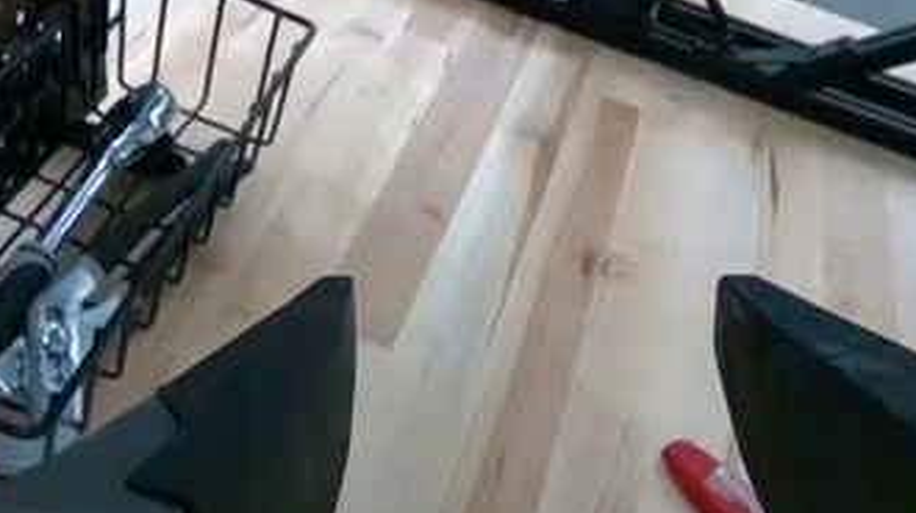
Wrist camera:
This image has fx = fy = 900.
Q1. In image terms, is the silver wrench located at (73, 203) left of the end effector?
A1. Yes

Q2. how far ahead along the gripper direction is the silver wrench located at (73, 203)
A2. Looks like 28.2 centimeters.

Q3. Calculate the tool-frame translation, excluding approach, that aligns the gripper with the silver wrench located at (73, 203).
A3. Shift 19.1 centimeters to the left and 10.1 centimeters down.

